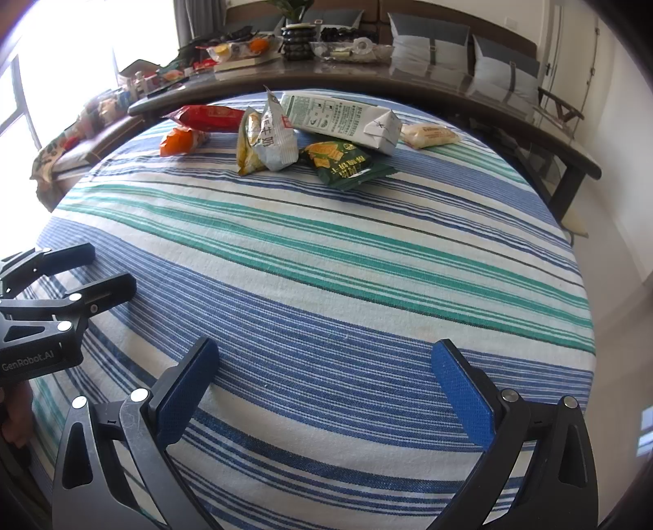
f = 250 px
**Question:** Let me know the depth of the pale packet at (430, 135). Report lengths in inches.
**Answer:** 9.0 inches.

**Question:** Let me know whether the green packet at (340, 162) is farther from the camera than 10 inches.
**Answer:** No.

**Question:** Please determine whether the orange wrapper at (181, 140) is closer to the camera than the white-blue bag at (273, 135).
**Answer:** No.

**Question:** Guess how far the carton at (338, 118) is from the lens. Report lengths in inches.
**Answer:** 7.6 inches.

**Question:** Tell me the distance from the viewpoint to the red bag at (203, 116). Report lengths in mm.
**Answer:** 200 millimeters.

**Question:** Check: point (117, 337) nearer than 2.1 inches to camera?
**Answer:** No.

